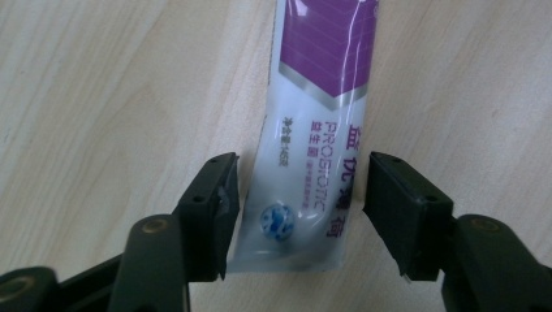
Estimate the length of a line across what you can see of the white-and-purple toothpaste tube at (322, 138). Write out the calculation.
True size ≈ 3.3 cm
Endpoints: (264, 129), (359, 145)
Size in pixels = √((359 − 264)² + (145 − 129)²) = 96 px
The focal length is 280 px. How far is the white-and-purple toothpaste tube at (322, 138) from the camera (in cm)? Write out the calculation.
Depth = focal length × true size ÷ size in pixels = 280 × 3.3 ÷ 96 = 9.6 cm
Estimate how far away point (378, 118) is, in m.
0.114
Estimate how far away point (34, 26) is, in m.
0.123
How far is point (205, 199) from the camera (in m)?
0.069
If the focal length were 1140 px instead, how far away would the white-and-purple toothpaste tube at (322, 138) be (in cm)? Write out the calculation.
Depth = focal length × true size ÷ size in pixels = 1140 × 3.3 ÷ 96 = 39.2 cm
